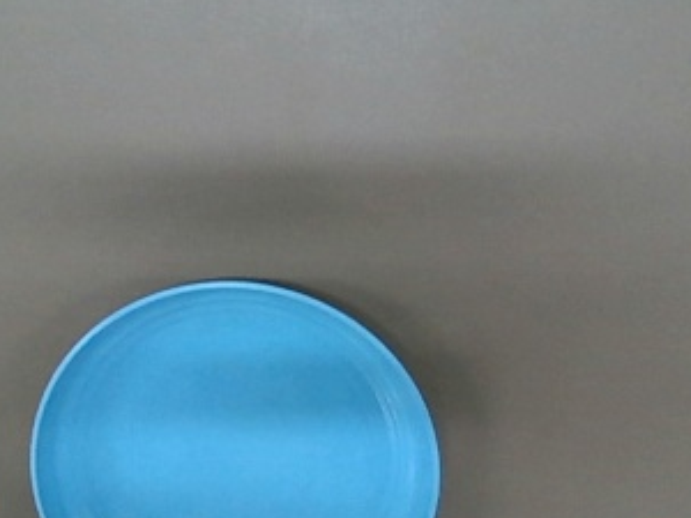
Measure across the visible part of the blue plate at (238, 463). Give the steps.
True size ≈ 19.6 cm
Edges: (33, 467), (438, 467)
Size in pixels = 438 - 33 = 405 px
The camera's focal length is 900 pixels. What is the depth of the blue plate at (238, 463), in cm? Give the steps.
Distance from the camera = focal length × true size / size in pixels = 900 × 19.6 / 405 = 43.6 cm
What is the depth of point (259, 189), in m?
0.418
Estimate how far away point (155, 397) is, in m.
0.440
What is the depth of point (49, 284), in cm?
43.3
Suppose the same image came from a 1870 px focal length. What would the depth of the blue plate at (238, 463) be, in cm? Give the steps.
Distance from the camera = focal length × true size / size in pixels = 1870 × 19.6 / 405 = 90.5 cm
